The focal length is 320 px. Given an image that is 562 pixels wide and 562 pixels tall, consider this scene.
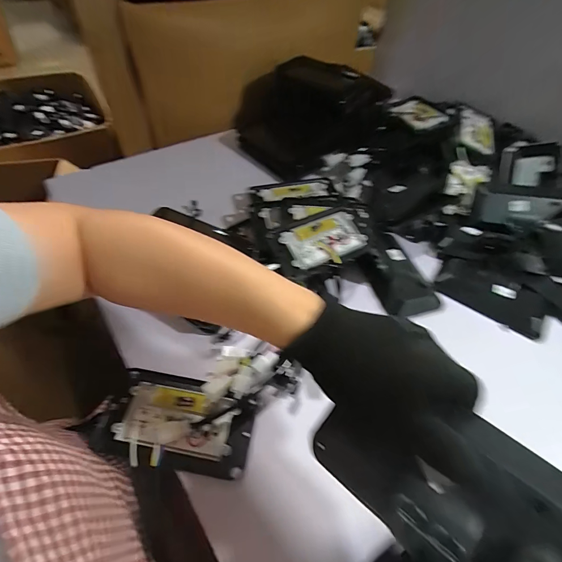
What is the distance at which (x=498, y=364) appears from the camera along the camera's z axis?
1.411ft

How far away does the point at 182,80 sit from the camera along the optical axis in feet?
2.905

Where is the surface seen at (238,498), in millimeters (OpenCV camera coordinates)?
(-39, 202, 301)

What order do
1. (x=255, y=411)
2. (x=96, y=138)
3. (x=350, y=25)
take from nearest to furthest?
1. (x=255, y=411)
2. (x=350, y=25)
3. (x=96, y=138)

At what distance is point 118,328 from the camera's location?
400 millimetres

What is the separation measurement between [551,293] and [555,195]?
0.599ft

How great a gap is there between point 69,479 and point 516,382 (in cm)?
49.3

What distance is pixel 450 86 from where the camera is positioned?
3.102 ft

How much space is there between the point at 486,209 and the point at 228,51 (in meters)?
0.686

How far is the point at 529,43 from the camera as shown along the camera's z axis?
2.899 feet

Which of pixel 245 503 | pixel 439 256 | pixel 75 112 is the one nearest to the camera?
pixel 245 503

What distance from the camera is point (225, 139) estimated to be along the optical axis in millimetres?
706

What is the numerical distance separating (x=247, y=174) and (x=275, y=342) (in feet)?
1.829

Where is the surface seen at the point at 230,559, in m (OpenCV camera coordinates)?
(-0.043, 0.237, 0.276)

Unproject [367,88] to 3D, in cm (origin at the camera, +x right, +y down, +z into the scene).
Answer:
(16.6, -36.8, 62.0)

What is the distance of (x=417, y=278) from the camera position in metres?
0.469

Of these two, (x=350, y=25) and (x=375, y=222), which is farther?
(x=350, y=25)

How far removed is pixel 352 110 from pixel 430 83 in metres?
0.498

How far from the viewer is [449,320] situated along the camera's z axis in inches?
17.68

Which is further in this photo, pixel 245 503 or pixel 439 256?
pixel 439 256

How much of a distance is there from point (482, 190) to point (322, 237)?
29.9 centimetres

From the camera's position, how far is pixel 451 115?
26.16 inches

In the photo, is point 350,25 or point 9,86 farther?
point 9,86
